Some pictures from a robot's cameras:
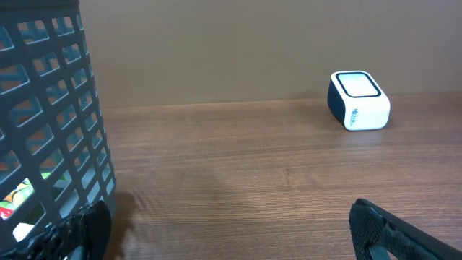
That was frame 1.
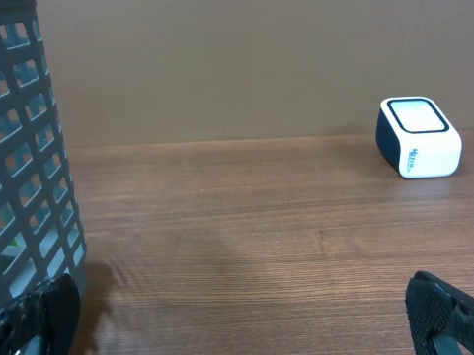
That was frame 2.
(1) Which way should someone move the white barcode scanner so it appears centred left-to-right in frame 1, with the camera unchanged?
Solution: left
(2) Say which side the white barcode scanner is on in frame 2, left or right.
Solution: right
